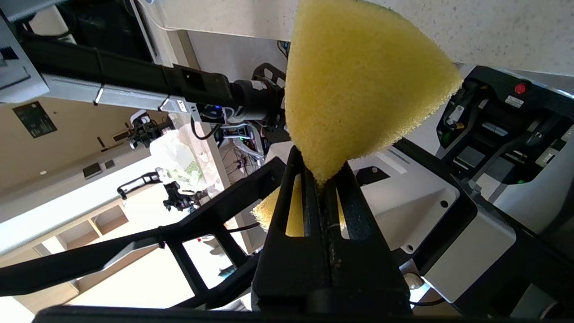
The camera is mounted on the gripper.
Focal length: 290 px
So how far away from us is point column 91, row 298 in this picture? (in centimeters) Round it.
about 316 cm
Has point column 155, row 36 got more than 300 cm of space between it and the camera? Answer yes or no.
no
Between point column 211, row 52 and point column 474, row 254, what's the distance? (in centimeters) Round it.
about 312 cm
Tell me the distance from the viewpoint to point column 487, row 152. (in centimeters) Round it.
about 89 cm
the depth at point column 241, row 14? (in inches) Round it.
about 25 in
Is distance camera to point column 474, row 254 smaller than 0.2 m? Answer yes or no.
no
